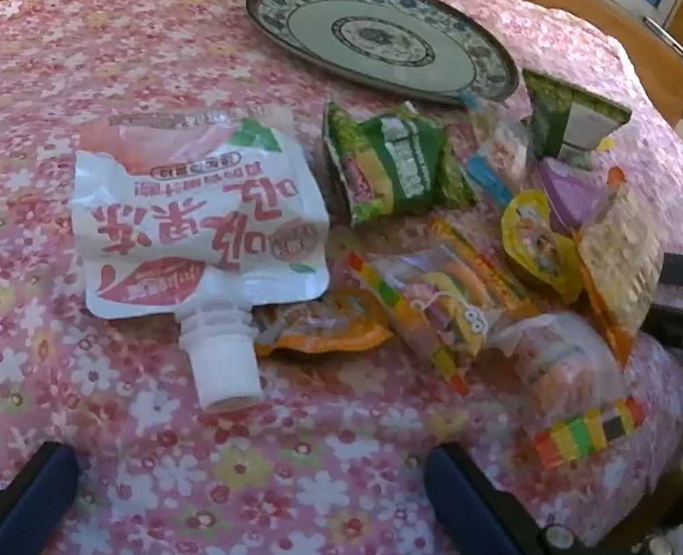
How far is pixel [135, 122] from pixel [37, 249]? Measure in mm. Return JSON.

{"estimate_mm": 53}

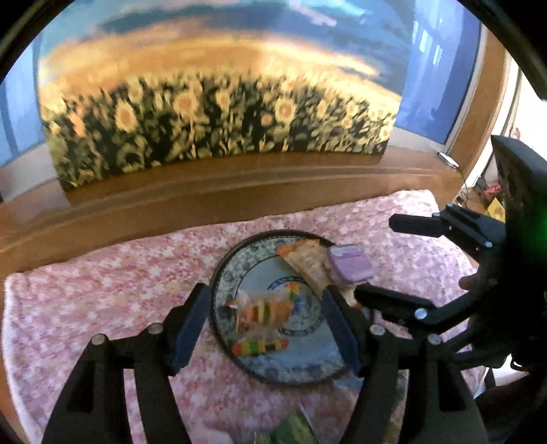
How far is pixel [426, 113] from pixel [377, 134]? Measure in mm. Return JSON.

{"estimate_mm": 306}

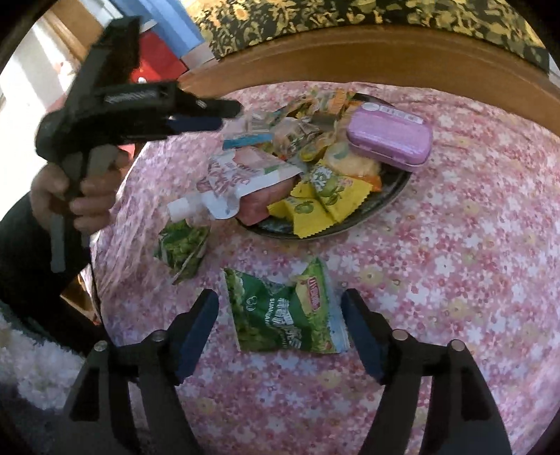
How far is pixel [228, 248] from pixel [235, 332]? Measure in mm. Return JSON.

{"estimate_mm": 67}

